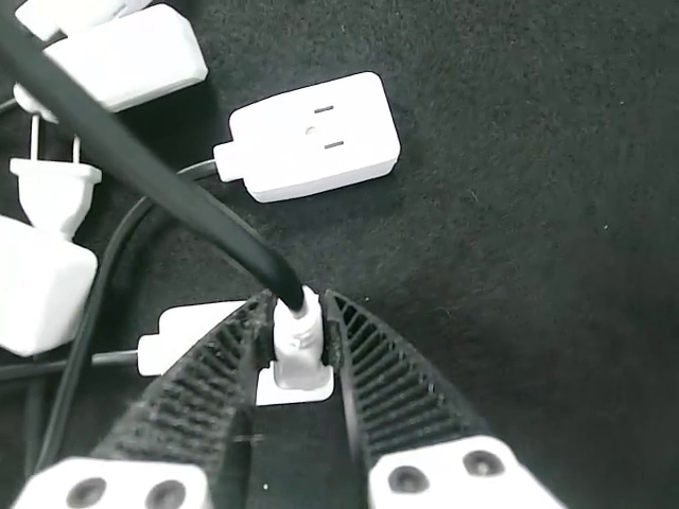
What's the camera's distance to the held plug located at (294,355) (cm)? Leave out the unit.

12.0

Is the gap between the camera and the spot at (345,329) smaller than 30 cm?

Yep.

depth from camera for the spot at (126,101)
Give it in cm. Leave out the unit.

14.5

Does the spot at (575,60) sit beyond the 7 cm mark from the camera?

Yep.

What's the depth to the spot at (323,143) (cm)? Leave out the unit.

14.6

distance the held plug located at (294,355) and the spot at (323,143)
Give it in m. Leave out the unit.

0.064

